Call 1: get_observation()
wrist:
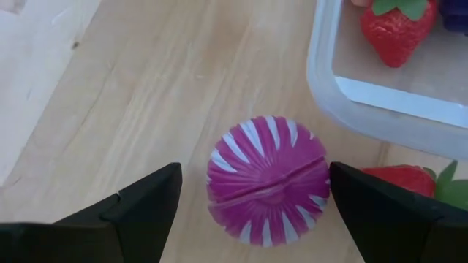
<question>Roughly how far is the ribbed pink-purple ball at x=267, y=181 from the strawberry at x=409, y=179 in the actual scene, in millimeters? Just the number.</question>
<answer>65</answer>
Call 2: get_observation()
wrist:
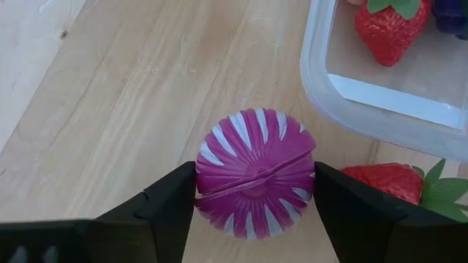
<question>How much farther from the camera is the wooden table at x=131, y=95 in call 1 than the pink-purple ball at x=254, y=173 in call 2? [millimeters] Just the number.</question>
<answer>48</answer>
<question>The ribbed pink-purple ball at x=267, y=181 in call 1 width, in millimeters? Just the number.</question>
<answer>50</answer>
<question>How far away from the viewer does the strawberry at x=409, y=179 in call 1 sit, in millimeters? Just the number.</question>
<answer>103</answer>
